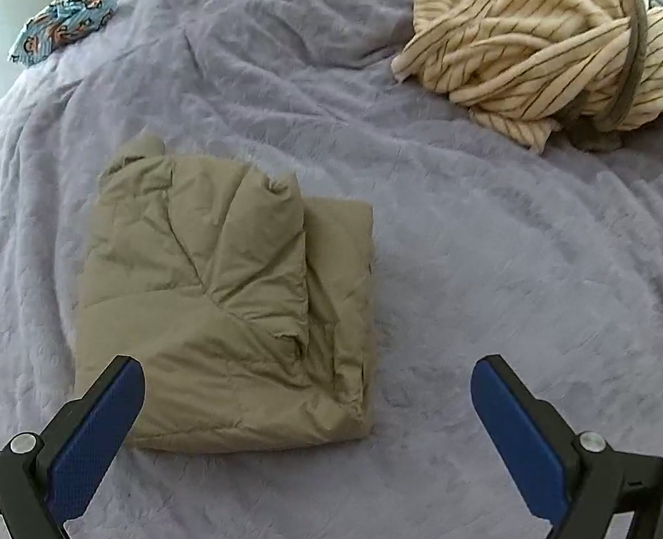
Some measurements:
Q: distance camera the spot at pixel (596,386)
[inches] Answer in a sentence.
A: Seen from the camera, the spot at pixel (596,386) lies at a depth of 13.4 in.
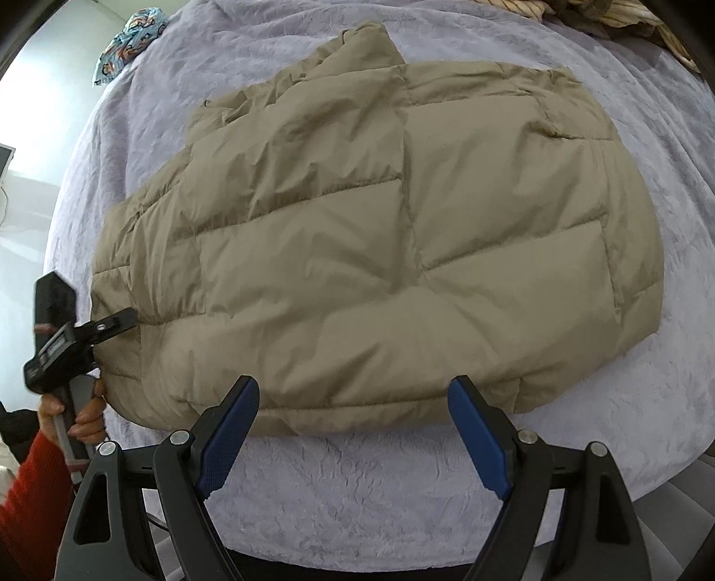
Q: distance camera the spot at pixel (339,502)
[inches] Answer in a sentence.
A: Seen from the camera, the spot at pixel (339,502) lies at a depth of 7.2 in.
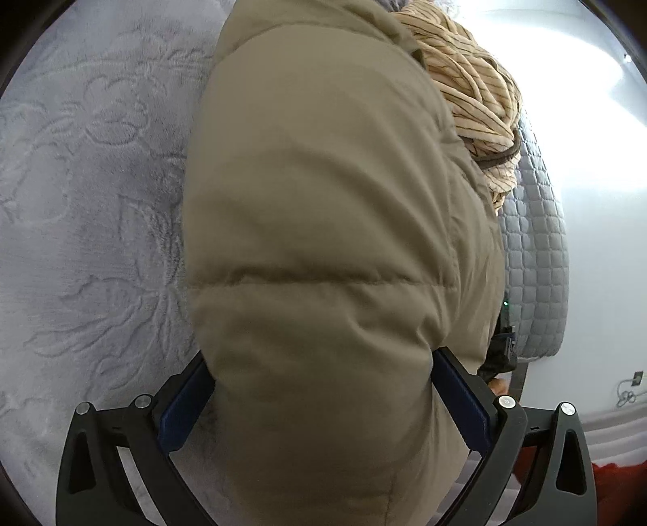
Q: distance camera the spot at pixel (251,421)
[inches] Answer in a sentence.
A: Seen from the camera, the spot at pixel (251,421) lies at a depth of 3.1 in.
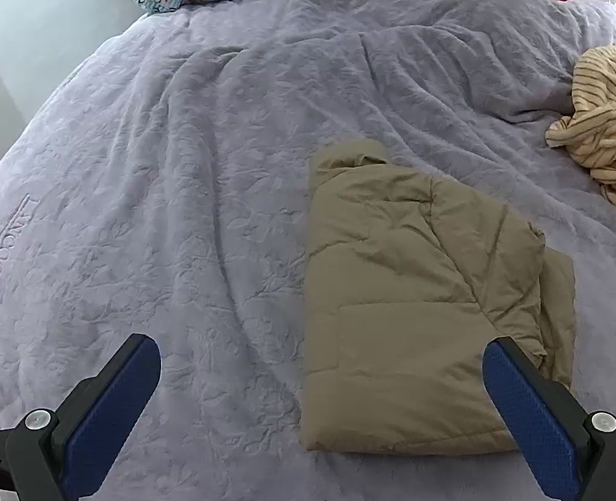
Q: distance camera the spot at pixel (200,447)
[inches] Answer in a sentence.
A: Seen from the camera, the spot at pixel (200,447) lies at a depth of 14.0 in.
